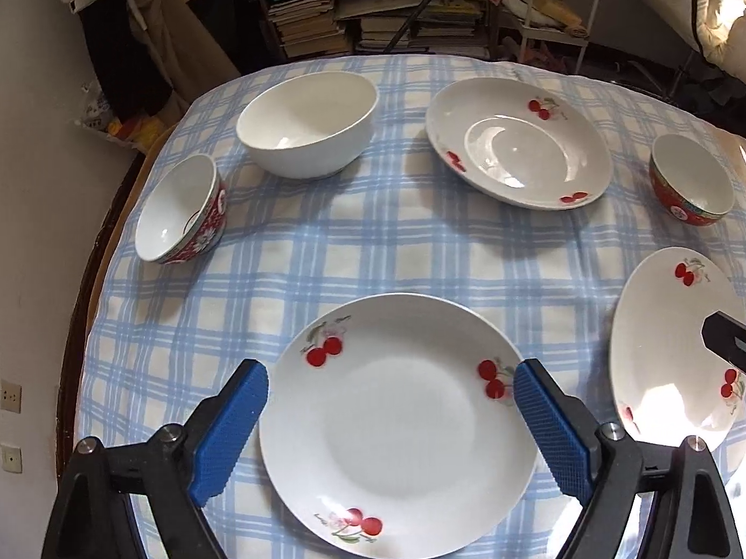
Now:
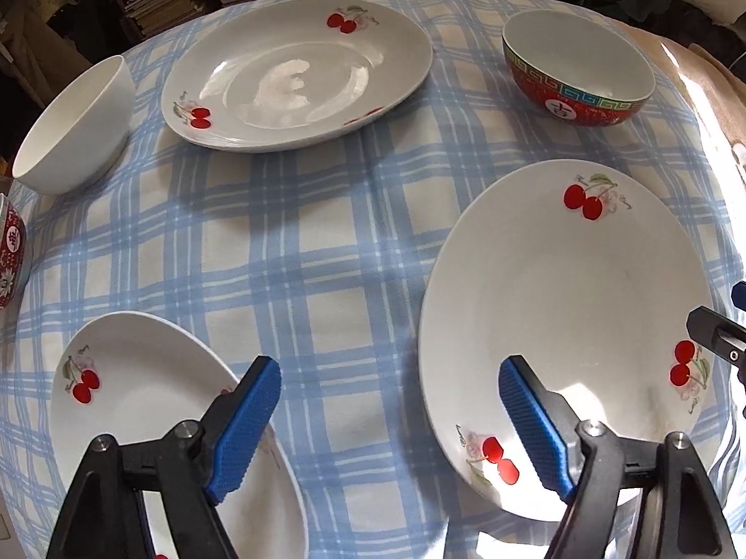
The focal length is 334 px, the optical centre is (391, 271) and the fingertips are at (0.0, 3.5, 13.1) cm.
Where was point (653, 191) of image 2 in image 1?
[723, 271]
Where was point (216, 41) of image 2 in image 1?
[451, 96]
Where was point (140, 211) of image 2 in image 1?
[399, 219]
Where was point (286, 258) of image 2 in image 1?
[531, 280]
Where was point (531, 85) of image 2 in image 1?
[665, 195]
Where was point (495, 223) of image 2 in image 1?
[644, 282]
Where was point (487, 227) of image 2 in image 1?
[640, 283]
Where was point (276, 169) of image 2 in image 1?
[517, 218]
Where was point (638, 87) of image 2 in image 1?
[723, 200]
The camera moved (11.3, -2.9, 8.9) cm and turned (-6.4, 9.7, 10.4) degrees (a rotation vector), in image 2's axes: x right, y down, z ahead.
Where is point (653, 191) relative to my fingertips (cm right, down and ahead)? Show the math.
In image 1: (723, 271)
Lens distortion: too large to triangulate
Depth by eye ≈ 17.0 cm
Right of the camera ≈ 17.8 cm
Down from the camera ≈ -5.5 cm
Offset = (right, down, depth) - fingertips = (17.8, -5.5, 17.0) - (0.0, 3.5, 13.1) = (17.8, -9.0, 3.9) cm
If I closed now, would that point be between the fingertips? no
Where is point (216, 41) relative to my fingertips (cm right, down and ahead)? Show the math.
In image 1: (451, 96)
Lens distortion: too large to triangulate
Depth by eye ≈ 19.2 cm
Right of the camera ≈ -14.1 cm
Down from the camera ≈ -18.6 cm
Offset = (right, down, depth) - fingertips = (-14.1, -18.6, 19.2) - (0.0, 3.5, 13.1) = (-14.1, -22.1, 6.1) cm
If I closed now, would that point be between the fingertips? no
